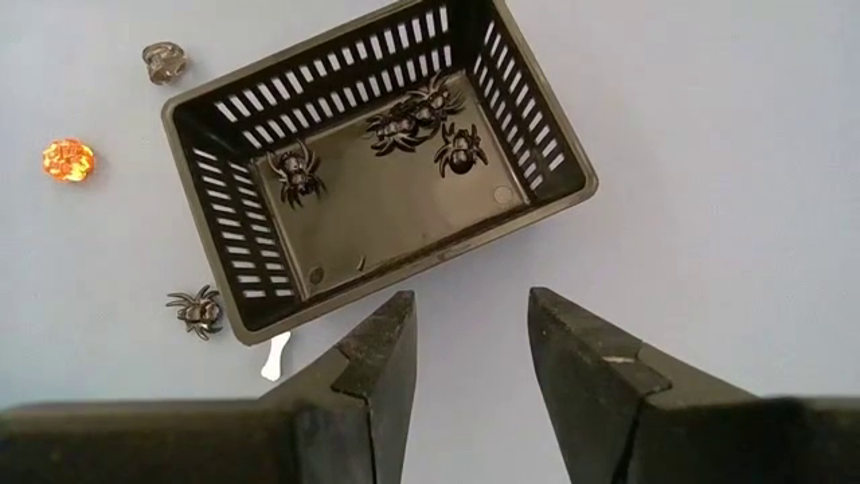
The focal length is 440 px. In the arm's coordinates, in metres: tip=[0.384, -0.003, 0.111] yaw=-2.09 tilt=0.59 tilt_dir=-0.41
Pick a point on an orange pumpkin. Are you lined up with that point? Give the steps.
Orange pumpkin: pixel (67, 160)
Spot straight below the gripper: (466, 330)
Gap right in the picture ≈ -0.215 m
Gap up in the picture ≈ 0.090 m
Picture right, in the arm's axes = (cos(yaw), sin(yaw)) = (cos(-2.09), sin(-2.09)) = (-0.496, -0.868)
Picture up, in the arm's axes = (-sin(yaw), cos(yaw)) = (0.868, -0.496)
Move = gap right × picture right + gap up × picture up = -0.215 × (-0.496, -0.868) + 0.090 × (0.868, -0.496) = (0.185, 0.142) m
Goal = tip + move = (0.384, -0.003) + (0.185, 0.142) = (0.569, 0.139) m
Distance to move = √(0.185² + 0.142²) = 0.233 m
Lined up (within 0.02 m)? 0.233 ≥ 0.02, so no
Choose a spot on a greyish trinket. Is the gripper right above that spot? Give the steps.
Greyish trinket: pixel (163, 61)
Spot straight below the gripper: (466, 330)
Gap right in the picture ≈ -0.165 m
Gap up in the picture ≈ 0.145 m
Picture right, in the arm's axes = (cos(yaw), sin(yaw)) = (cos(-2.09), sin(-2.09)) = (-0.496, -0.868)
Picture up, in the arm's axes = (-sin(yaw), cos(yaw)) = (0.868, -0.496)
Move = gap right × picture right + gap up × picture up = -0.165 × (-0.496, -0.868) + 0.145 × (0.868, -0.496) = (0.208, 0.071) m
Goal = tip + move = (0.384, -0.003) + (0.208, 0.071) = (0.592, 0.068) m
Distance to move = √(0.208² + 0.071²) = 0.220 m
Lined up (within 0.02 m)? 0.220 ≥ 0.02, so no
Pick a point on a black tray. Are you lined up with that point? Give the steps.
Black tray: pixel (383, 162)
Spot straight below the gripper: (466, 330)
Gap right in the picture ≈ -0.042 m
Gap up in the picture ≈ 0.088 m
Picture right, in the arm's axes = (cos(yaw), sin(yaw)) = (cos(-2.09), sin(-2.09)) = (-0.496, -0.868)
Picture up, in the arm's axes = (-sin(yaw), cos(yaw)) = (0.868, -0.496)
Move = gap right × picture right + gap up × picture up = -0.042 × (-0.496, -0.868) + 0.088 × (0.868, -0.496) = (0.097, -0.007) m
Goal = tip + move = (0.384, -0.003) + (0.097, -0.007) = (0.481, -0.010) m
Distance to move = √(0.097² + (-0.007)²) = 0.097 m
Lined up (within 0.02 m)? 0.097 ≥ 0.02, so no
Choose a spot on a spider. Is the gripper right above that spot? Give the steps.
Spider: pixel (196, 309)
Spot straight below the gripper: (466, 330)
Gap right in the picture ≈ -0.138 m
Gap up in the picture ≈ 0.010 m
Picture right, in the arm's axes = (cos(yaw), sin(yaw)) = (cos(-2.09), sin(-2.09)) = (-0.496, -0.868)
Picture up, in the arm's axes = (-sin(yaw), cos(yaw)) = (0.868, -0.496)
Move = gap right × picture right + gap up × picture up = -0.138 × (-0.496, -0.868) + 0.010 × (0.868, -0.496) = (0.077, 0.115) m
Goal = tip + move = (0.384, -0.003) + (0.077, 0.115) = (0.461, 0.112) m
Distance to move = √(0.077² + 0.115²) = 0.138 m
Lined up (within 0.02 m)? 0.138 ≥ 0.02, so no
